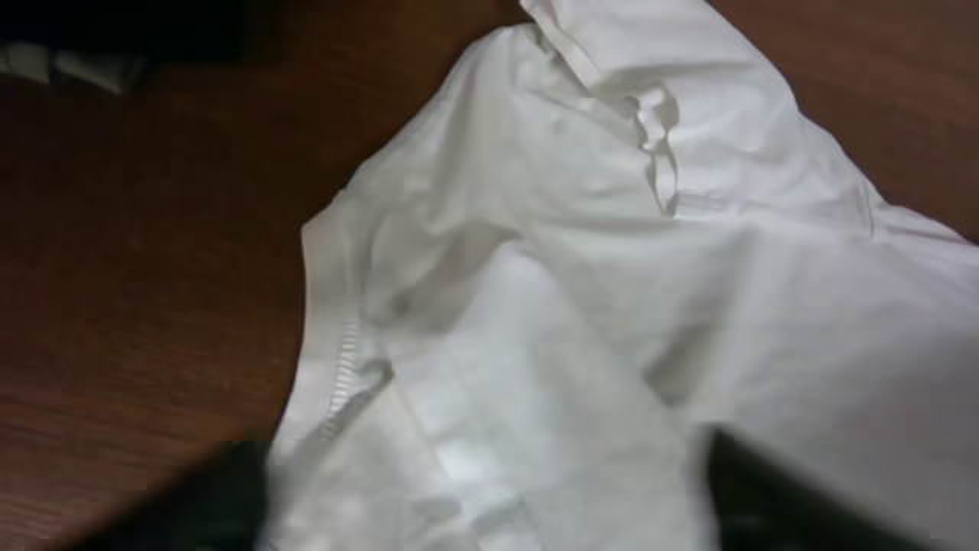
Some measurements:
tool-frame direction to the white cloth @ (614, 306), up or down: down
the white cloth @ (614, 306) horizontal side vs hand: right
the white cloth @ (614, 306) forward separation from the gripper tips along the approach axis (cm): 12
